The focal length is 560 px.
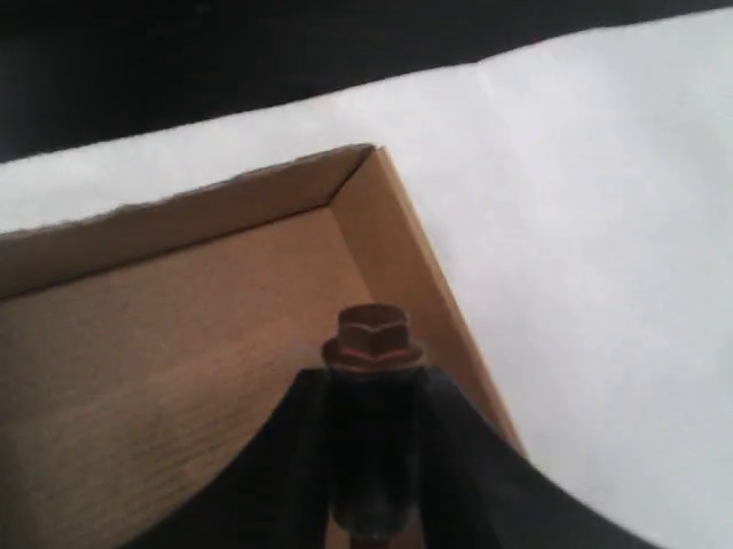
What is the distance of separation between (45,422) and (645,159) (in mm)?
268

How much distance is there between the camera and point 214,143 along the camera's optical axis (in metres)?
0.202

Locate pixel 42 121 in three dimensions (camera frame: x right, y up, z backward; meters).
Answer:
(-0.107, 0.043, -0.189)

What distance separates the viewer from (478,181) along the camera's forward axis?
238mm

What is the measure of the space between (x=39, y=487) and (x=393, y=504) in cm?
11.3

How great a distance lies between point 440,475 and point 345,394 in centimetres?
2.2

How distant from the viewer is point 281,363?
7.43 inches

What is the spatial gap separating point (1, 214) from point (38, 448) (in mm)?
72

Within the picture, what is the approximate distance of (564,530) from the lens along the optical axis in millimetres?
63

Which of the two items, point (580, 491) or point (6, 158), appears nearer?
point (6, 158)

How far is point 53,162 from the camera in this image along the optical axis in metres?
0.186

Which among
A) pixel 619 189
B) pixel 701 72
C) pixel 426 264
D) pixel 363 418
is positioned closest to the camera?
pixel 363 418

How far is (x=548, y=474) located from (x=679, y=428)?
6.9 centimetres

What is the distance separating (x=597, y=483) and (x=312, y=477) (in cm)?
17.6

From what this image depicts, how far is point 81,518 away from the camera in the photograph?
0.527 feet

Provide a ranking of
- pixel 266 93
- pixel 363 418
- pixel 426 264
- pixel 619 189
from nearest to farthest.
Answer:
pixel 363 418, pixel 426 264, pixel 266 93, pixel 619 189

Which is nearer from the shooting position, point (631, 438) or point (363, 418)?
point (363, 418)

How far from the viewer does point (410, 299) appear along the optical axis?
17.8 cm

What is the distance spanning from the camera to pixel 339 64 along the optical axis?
23.0 cm

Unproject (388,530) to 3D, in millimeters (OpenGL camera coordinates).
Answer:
(4, -50, -101)

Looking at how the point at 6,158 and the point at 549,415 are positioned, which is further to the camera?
the point at 549,415

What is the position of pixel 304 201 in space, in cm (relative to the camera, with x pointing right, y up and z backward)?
(-2.1, 1.6, -19.2)

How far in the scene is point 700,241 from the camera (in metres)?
0.272
